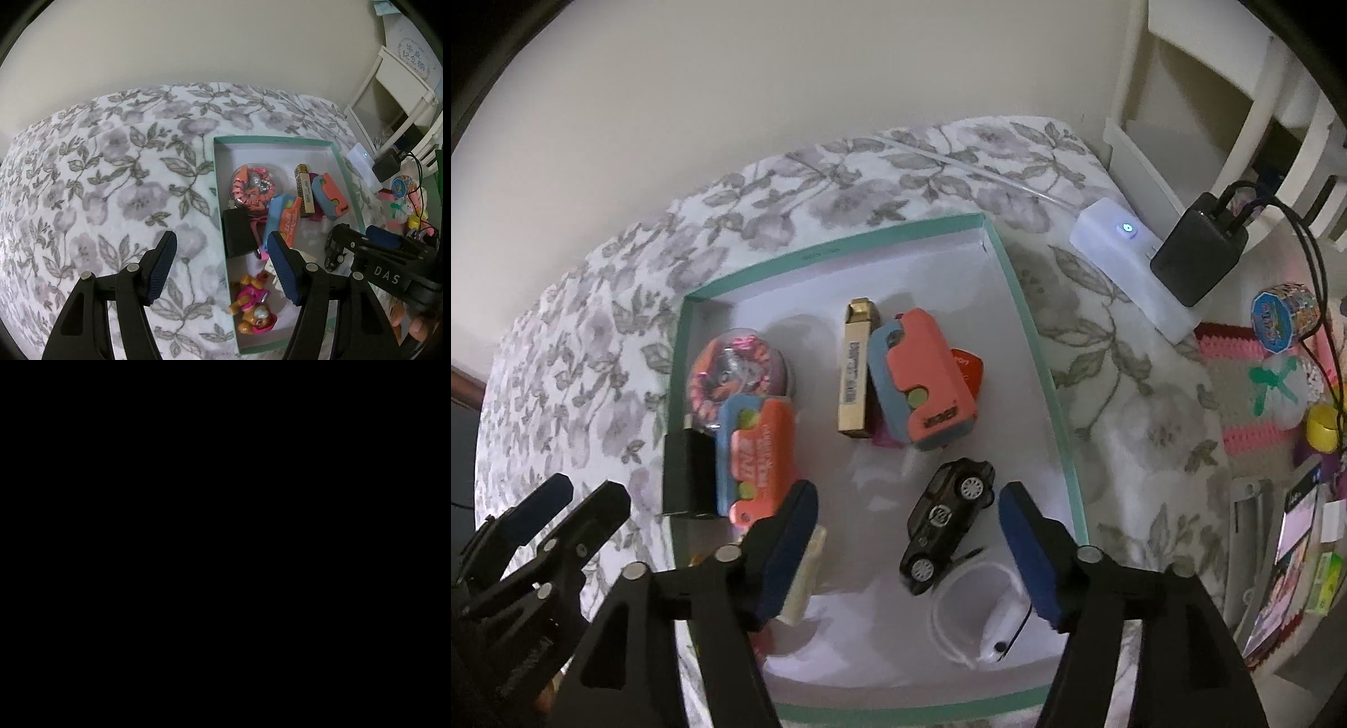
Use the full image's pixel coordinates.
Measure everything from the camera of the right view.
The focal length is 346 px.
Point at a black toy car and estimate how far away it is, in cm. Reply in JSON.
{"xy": [947, 521], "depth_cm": 14.5}
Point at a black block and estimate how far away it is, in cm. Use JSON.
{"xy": [689, 476], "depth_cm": 16.0}
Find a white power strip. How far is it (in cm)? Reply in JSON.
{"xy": [1129, 263], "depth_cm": 18.5}
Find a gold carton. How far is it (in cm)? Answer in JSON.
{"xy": [856, 376], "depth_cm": 18.3}
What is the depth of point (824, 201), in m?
0.262
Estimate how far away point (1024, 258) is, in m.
0.220
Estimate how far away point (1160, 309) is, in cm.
18.2
